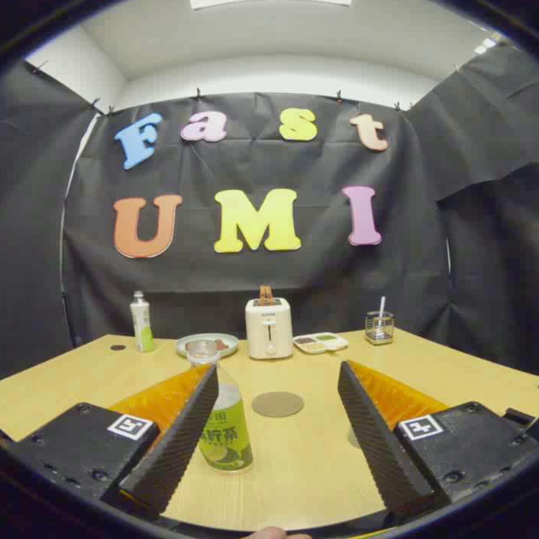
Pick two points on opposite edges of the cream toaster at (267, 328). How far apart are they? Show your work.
Actual size: about 12.0 cm
Endpoints: (246, 330), (291, 327)
Size in the image = sqrt((291 - 246)^2 + (330 - 327)^2) = 45 px
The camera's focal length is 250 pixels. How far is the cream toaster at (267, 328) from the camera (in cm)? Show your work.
Distance = focal length * actual size / size in the image = 250 * 12.0 / 45 = 66.7 cm
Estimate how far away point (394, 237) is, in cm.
101.9
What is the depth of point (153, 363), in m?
0.529
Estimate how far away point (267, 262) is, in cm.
93.8
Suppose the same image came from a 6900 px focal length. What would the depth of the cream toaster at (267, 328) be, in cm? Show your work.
Distance = focal length * actual size / size in the image = 6900 * 12.0 / 45 = 1840.0 cm
